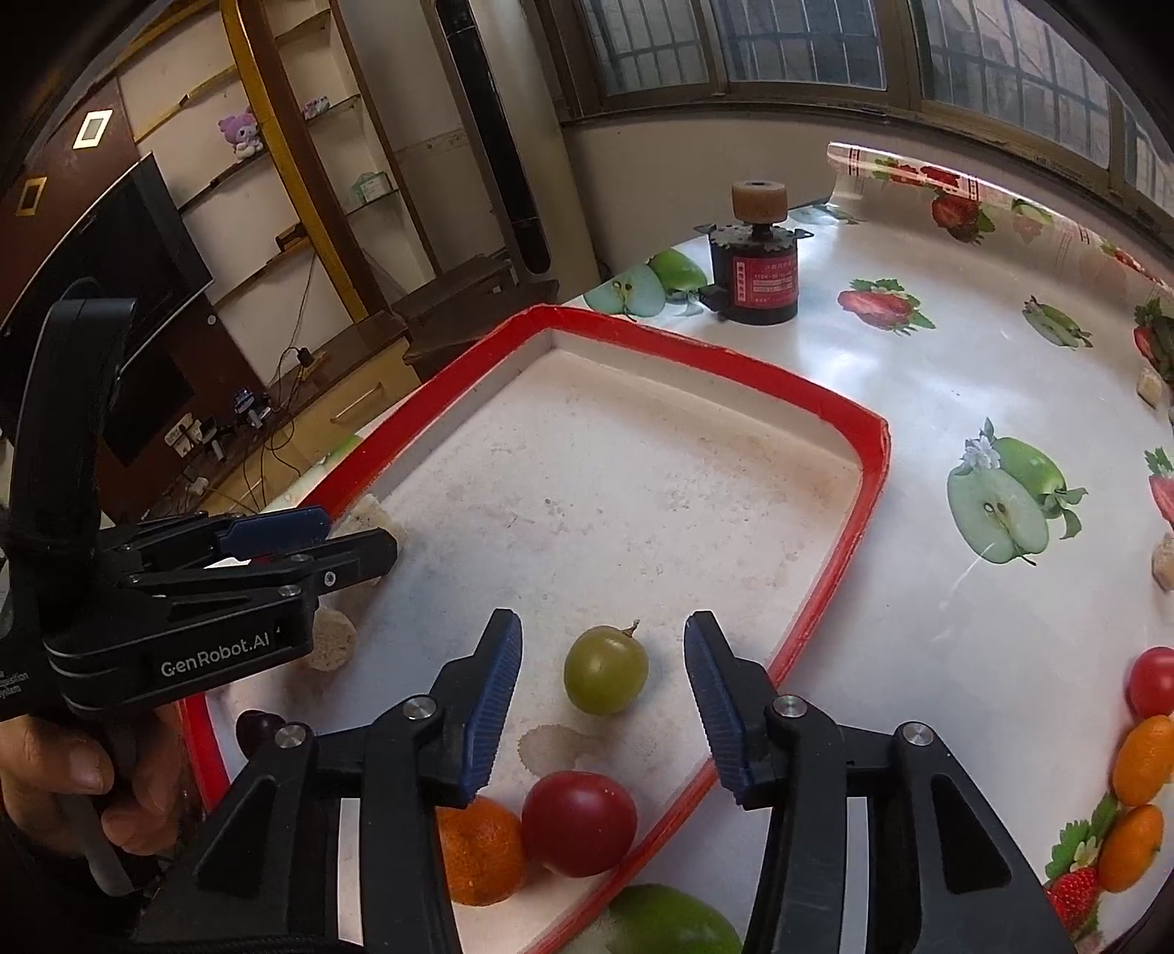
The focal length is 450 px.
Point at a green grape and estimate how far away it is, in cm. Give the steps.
Location: (606, 670)
Edge pixels: (563, 677), (649, 664)
Apparent size = sqrt((649 - 563)^2 + (677 - 664)^2) = 87 px
Real size ≈ 2.7 cm
Distance from the camera = focal length * real size / apparent size = 450 * 2.7 / 87 = 14.0 cm
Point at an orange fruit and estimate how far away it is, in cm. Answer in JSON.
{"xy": [481, 852], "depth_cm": 9.0}
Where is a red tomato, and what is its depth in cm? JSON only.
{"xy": [578, 824], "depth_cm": 9.5}
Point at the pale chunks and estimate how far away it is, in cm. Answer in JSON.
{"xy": [371, 518], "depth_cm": 17.5}
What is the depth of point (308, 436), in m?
1.387
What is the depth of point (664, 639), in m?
0.149
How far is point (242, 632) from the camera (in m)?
0.087
